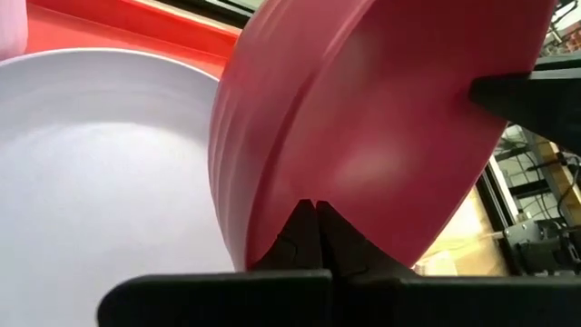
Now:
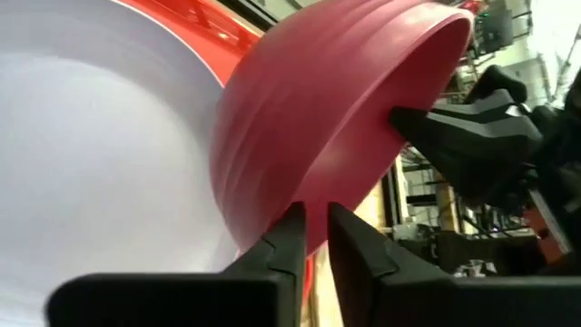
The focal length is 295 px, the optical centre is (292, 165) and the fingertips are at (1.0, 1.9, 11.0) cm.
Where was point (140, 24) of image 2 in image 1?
[148, 64]
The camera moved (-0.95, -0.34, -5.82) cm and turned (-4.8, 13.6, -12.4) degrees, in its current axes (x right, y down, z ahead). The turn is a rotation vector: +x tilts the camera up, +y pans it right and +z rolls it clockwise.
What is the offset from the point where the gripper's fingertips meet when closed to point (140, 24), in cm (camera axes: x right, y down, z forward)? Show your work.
Match in image 1: (148, 64)
Lens distortion: small
Corrected for the turn = (148, 64) rotated by (4.8, -13.6, 12.4) degrees = (75, -27)
Shift in x = 75 - 140 = -65 px
Pixels from centre = 75 - 292 = -217 px
Depth = (focal length * move right - pixels from centre * move ahead) / shift = (295 * (-0.95) - (-217) * (-5.82)) / (-65) = (-280.25 - 1262.94) / (-65) = -1543.19 / (-65) = 23.7 cm
Right of the camera ≈ -12.4 cm
Down from the camera ≈ -11.5 cm
Offset = (right, down, depth) - fingertips = (-12.4, -11.5, 23.7) - (1.0, 1.9, 11.0) = (-13.4, -13.4, 12.7) cm
Between the fingers? no
